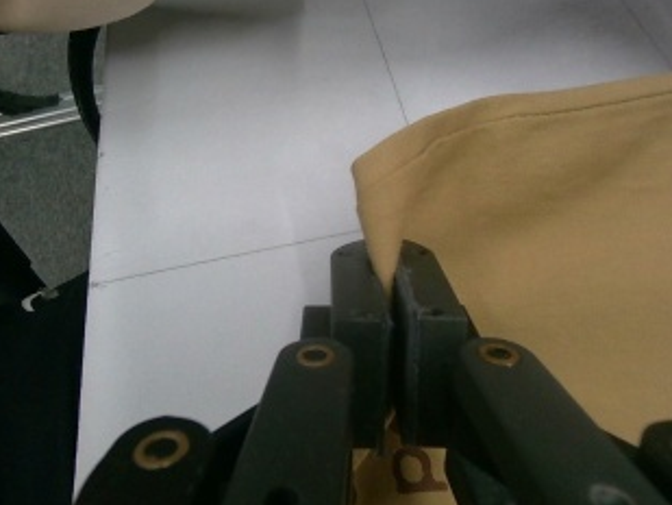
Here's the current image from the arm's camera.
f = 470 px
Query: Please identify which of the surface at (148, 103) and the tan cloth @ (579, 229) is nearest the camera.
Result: tan cloth @ (579, 229)
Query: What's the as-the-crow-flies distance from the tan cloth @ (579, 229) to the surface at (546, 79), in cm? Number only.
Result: 7.0
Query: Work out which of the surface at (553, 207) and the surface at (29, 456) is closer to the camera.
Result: surface at (553, 207)
